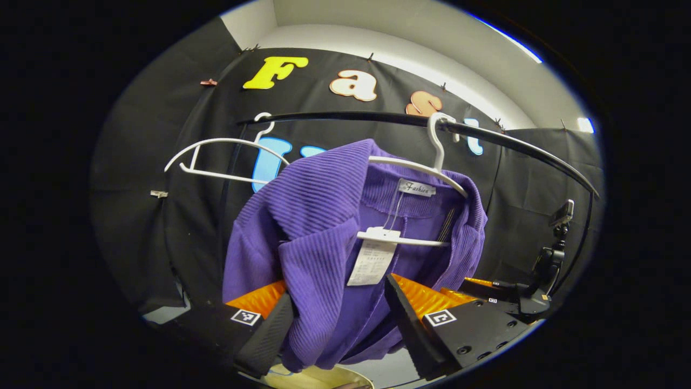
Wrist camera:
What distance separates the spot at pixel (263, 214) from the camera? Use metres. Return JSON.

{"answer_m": 0.127}

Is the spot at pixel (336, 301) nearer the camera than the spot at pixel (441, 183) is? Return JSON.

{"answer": true}

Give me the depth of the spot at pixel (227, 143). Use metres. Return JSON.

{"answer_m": 0.633}

